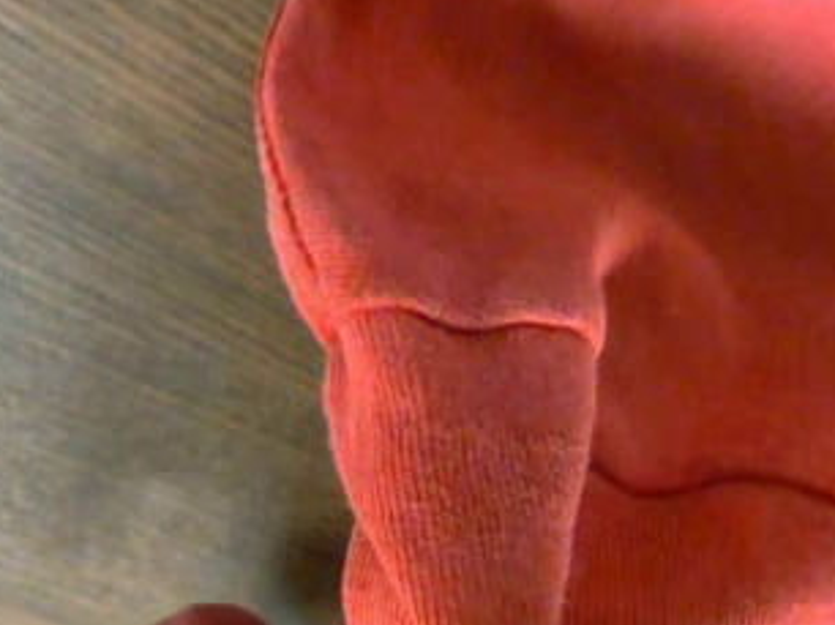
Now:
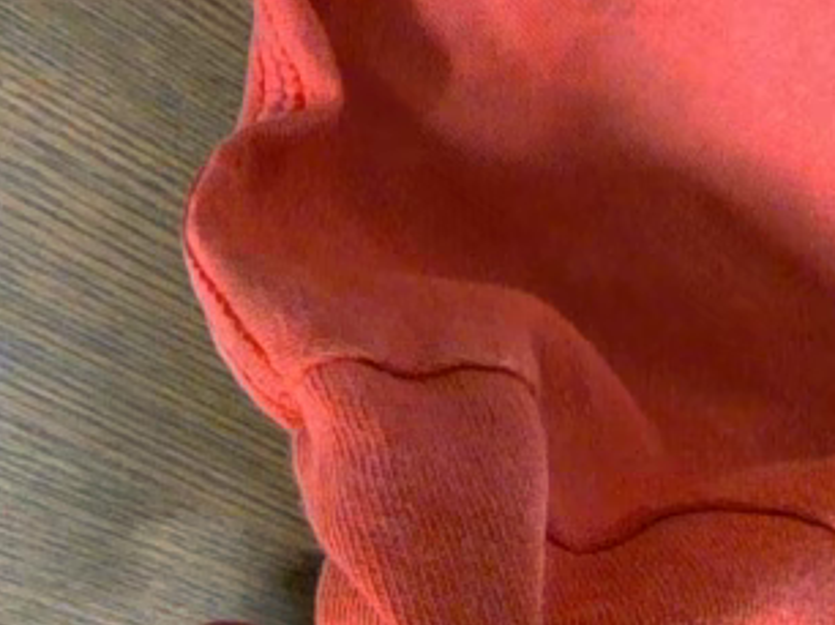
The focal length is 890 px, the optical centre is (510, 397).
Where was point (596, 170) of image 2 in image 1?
[705, 18]
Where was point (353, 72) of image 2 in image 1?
out of view
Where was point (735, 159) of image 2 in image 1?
out of view
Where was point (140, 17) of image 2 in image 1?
out of view
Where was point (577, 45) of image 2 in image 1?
out of view
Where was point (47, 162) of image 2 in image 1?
out of view
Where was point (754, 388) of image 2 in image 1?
out of view
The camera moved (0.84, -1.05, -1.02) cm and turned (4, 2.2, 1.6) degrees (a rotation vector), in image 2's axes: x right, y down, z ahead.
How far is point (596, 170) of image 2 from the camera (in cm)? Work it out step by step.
In image 1: (705, 18)
Lens distortion: small
With the camera's turn undone = (705, 18) rotated by (-4, -2.2, -1.6) degrees = (655, 87)
Disparity in y = 87 - 170 = -83 px
Pixels from centre = 87 - 397 = -310 px
Depth = (focal length × move down - pixels from centre × move ahead) / disparity = (890 × (-1.05) - (-310) × (-1.02)) / (-83) = (-934.5 - 316.2) / (-83) = -1250.7 / (-83) = 15.1 cm
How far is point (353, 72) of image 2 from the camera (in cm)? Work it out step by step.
In image 1: out of view, so can't triangulate
Estimated depth ≈ 13.5 cm
